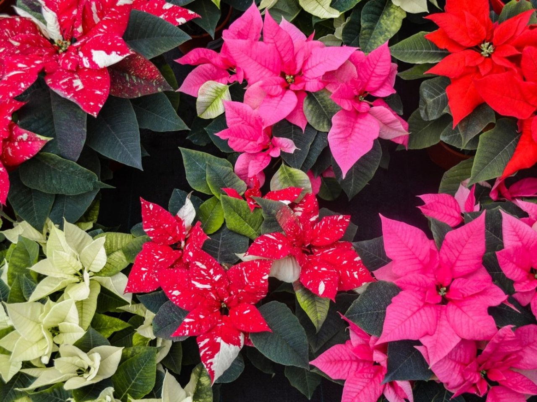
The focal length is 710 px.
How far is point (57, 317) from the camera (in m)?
1.158
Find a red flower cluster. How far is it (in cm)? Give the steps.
Pixel: (312, 251)
Opposite edges: (262, 235), (370, 281)
Size in the image = sqrt((370 - 262)**2 + (281 - 235)**2) = 117 px
True size ~ 19.1 cm
Distance = focal length * true size / size in the image = 710 * 19.1 / 117 = 115.9 cm
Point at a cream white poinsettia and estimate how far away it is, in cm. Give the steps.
Pixel: (77, 367)
Opposite edges: (21, 388), (120, 356)
Size in the image = sqrt((120 - 21)**2 + (388 - 356)**2) = 104 px
True size ~ 16.6 cm
Distance = focal length * true size / size in the image = 710 * 16.6 / 104 = 113.3 cm
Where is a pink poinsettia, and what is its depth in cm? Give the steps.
Pixel: (438, 287)
Opposite edges: (418, 229), (454, 346)
Size in the image = sqrt((454 - 418)**2 + (346 - 229)**2) = 122 px
True size ~ 18.4 cm
Distance = focal length * true size / size in the image = 710 * 18.4 / 122 = 107.1 cm
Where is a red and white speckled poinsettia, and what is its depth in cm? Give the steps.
Pixel: (218, 305)
Opposite edges: (209, 255), (225, 369)
Size in the image = sqrt((225 - 209)**2 + (369 - 255)**2) = 115 px
True size ~ 18.1 cm
Distance = focal length * true size / size in the image = 710 * 18.1 / 115 = 111.7 cm
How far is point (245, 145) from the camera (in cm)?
123.6
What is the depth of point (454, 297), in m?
1.051
